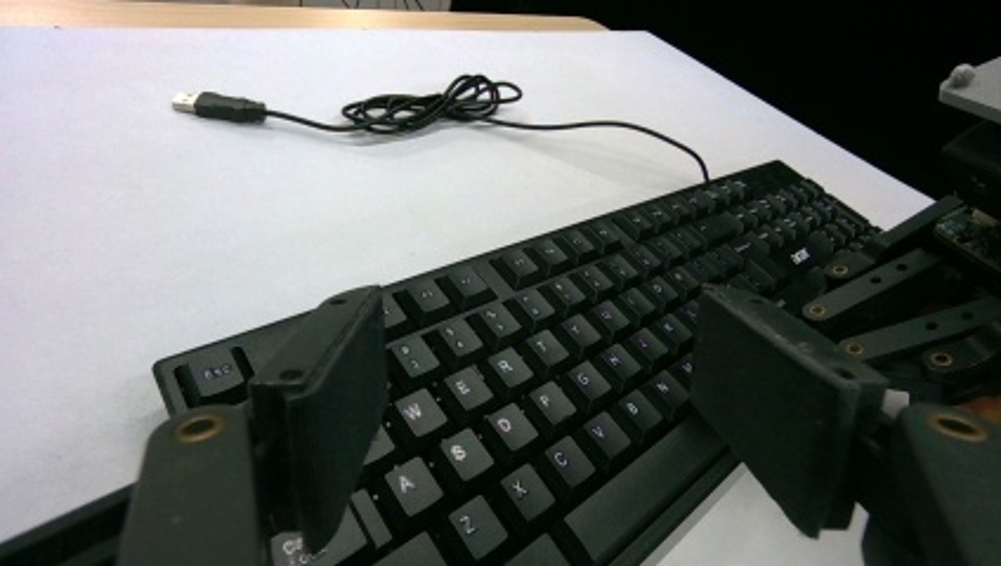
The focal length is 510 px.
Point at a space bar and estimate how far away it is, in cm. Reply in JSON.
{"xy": [603, 524], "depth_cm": 15.5}
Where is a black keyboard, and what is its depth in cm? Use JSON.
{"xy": [546, 458], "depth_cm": 16.4}
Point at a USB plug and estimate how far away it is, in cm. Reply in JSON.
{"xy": [218, 107], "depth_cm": 27.5}
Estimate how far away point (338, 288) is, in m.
0.22
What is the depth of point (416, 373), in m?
0.17
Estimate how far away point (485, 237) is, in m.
0.27
